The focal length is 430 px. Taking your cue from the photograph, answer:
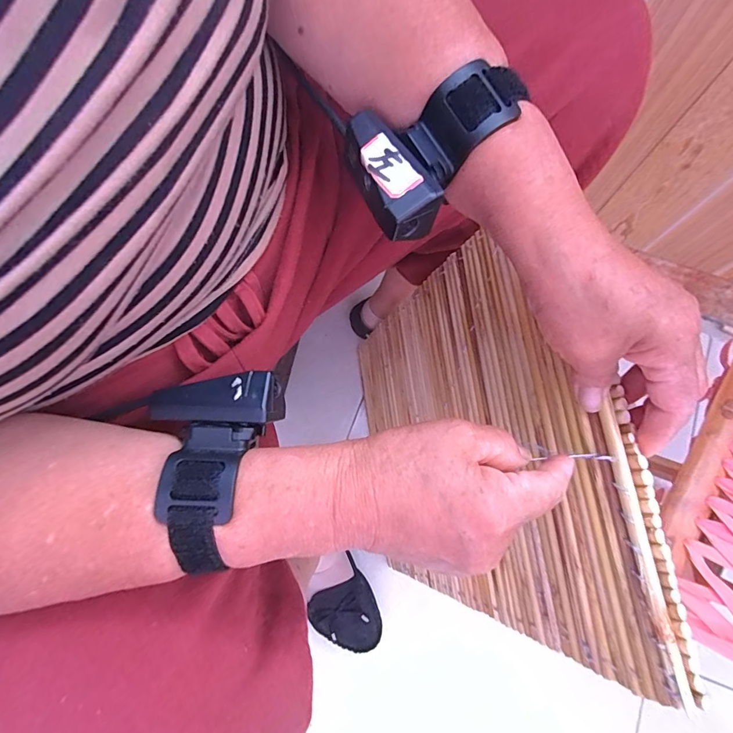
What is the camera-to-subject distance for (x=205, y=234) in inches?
9.19

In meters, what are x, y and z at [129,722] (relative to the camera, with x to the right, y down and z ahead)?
(-0.104, 0.157, 0.187)

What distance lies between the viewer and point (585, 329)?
208mm

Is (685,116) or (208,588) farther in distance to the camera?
(685,116)

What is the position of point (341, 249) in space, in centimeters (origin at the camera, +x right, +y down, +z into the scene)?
(-2.0, -9.3, 33.7)

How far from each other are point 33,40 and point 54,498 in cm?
17.8

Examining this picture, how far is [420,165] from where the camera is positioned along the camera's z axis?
0.220m

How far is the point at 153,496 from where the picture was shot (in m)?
0.202

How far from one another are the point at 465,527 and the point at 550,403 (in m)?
0.133

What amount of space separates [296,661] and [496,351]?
10.14 inches

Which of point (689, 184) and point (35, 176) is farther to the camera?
point (689, 184)

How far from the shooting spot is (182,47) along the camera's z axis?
0.535ft

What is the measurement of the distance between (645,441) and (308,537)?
19.3 cm

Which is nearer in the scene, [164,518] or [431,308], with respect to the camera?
[164,518]

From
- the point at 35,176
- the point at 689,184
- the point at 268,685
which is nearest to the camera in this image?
the point at 35,176

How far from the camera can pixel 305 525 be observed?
0.206m

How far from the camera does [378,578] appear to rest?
0.601 metres

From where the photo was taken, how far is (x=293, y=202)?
0.311 metres

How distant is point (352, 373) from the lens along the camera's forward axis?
671mm

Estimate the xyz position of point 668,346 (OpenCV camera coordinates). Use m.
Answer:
(0.142, -0.009, 0.200)

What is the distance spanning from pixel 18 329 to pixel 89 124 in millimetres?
78

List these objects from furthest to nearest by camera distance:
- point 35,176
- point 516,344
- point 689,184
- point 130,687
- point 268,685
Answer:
point 689,184
point 516,344
point 268,685
point 130,687
point 35,176

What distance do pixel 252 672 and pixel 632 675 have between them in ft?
0.688
